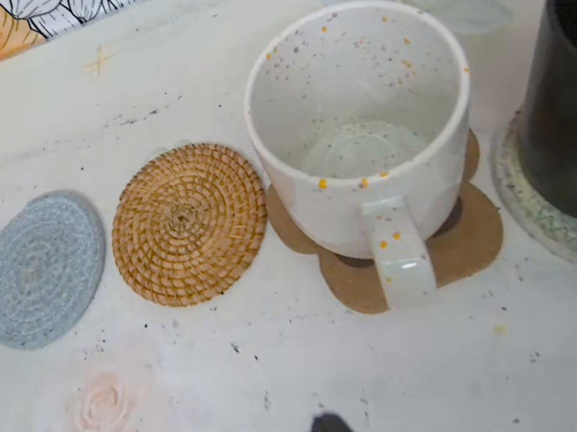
Distance of the pale woven round coaster located at x=540, y=222 from the lens in cm? No need to be exact. Reply in plain English.
Close to 29 cm.
How much distance separates the camera from point x=277, y=59 in cm? No need to be exact. Reply in plain English.
25 cm.
how much farther is point x=471, y=121 compared to the bare tabletop located at x=461, y=418
In cm, please. No need to be exact. Reply in plain English.
It's 6 cm deeper.
distance from camera to point x=351, y=294 in cm? No need to be exact. Reply in plain English.
Depth: 29 cm.
At what distance from the camera does point x=561, y=60 appear in cm? No need to be exact. Reply in plain English.
It's roughly 22 cm from the lens.
What is the direct line distance between point x=561, y=60 and the pale woven round coaster located at x=540, y=222 in cm? No need to be exact. Reply in plain English.
Straight line: 9 cm.
Determine whether point x=426, y=257 or point x=376, y=301 is closer to the camera. Reply in plain English.
Point x=426, y=257, it seems.
